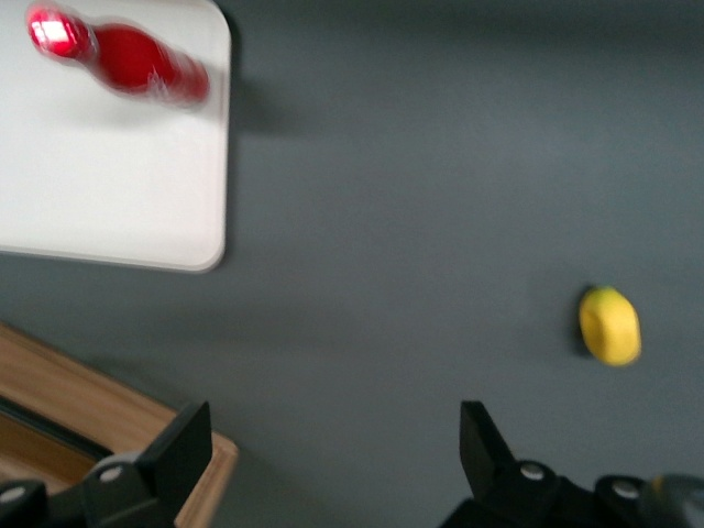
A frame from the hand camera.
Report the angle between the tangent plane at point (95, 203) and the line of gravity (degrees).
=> 90
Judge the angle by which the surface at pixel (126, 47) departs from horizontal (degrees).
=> 62
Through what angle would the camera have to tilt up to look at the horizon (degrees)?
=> 76
